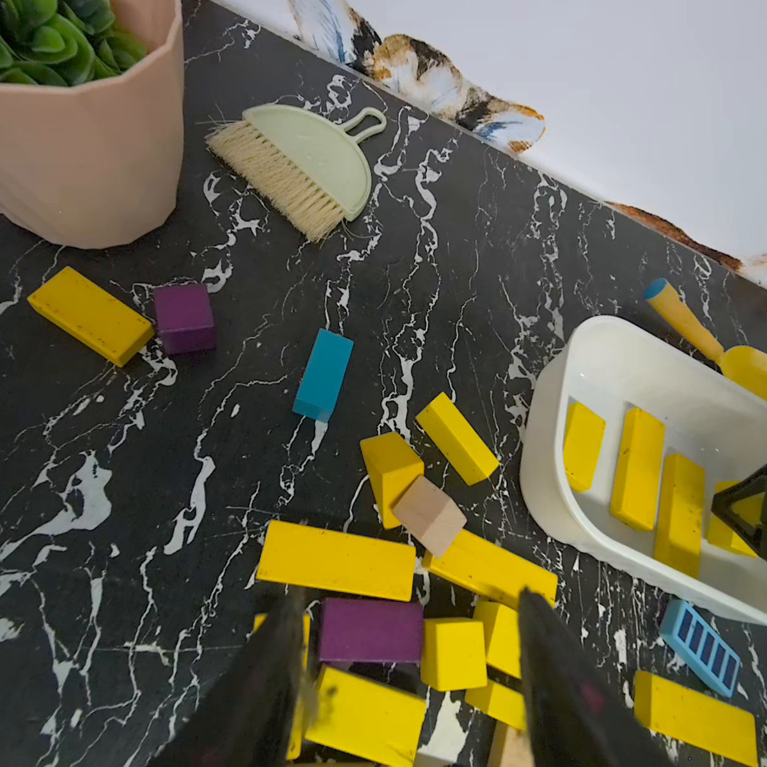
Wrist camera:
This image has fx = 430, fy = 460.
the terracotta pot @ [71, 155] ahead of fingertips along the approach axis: 16.4 centimeters
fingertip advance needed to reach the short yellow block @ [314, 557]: 11.1 centimeters
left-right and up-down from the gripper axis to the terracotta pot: 16.3 centimeters left; 8.3 centimeters up
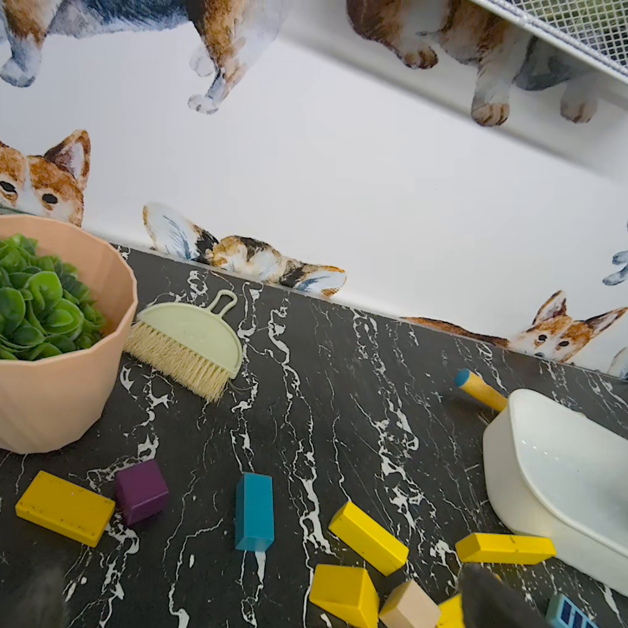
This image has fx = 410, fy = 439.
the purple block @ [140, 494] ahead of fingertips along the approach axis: 16.2 centimeters
